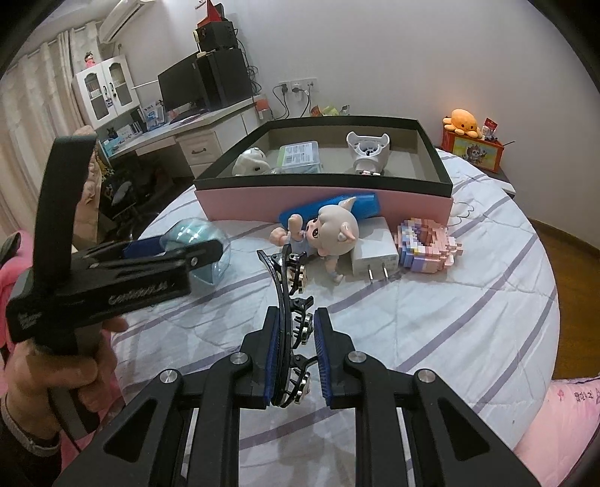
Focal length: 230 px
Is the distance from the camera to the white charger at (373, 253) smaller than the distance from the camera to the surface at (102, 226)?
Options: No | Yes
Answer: Yes
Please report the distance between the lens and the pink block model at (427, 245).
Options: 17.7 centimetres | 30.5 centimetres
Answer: 17.7 centimetres
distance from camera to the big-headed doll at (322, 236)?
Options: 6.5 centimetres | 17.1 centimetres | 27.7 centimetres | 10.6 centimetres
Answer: 17.1 centimetres
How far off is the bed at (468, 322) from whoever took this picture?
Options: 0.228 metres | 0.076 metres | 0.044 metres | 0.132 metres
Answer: 0.132 metres
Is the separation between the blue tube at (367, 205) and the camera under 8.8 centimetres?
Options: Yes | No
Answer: No
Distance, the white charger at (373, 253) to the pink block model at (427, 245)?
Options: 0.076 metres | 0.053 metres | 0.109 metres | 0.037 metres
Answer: 0.053 metres
